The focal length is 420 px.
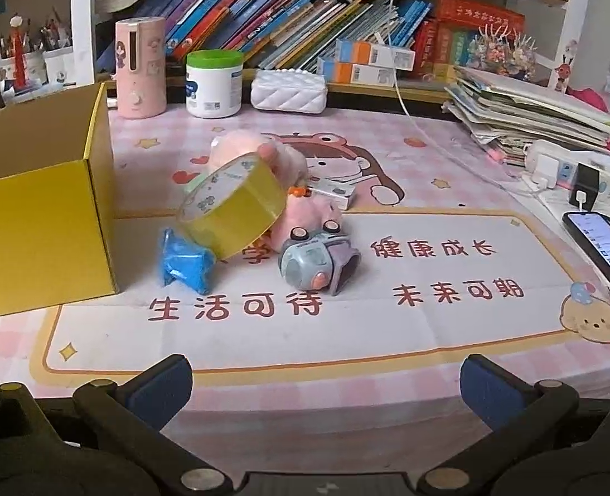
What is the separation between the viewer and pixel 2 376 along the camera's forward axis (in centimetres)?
23.7

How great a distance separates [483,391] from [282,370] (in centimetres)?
19.0

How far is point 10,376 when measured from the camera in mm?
239

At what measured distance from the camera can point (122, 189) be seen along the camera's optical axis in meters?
0.454

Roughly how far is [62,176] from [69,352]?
0.127 meters

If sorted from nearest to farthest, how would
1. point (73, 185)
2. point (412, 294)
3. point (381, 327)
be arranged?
1. point (73, 185)
2. point (381, 327)
3. point (412, 294)

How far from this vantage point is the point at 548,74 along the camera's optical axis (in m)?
0.762

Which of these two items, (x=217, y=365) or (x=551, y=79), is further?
(x=551, y=79)

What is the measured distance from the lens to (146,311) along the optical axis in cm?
31.0

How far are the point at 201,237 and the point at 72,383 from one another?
6.16 inches

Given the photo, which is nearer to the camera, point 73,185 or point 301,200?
point 73,185

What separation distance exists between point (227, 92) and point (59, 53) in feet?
1.640

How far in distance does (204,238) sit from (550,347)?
0.314 m

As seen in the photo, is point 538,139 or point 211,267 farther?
point 538,139

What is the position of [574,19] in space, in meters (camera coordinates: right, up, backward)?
(0.568, 0.497, -0.651)

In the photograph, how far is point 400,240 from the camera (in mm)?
422

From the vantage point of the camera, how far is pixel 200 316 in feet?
1.024

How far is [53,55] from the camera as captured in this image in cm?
75.7

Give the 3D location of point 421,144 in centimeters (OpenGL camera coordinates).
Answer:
(18.9, 17.0, -64.8)

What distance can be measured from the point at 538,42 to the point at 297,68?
56.7cm

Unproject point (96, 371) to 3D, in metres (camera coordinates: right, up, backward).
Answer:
(-0.148, -0.086, -0.258)

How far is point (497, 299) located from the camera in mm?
358

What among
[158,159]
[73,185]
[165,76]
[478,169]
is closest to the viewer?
[73,185]
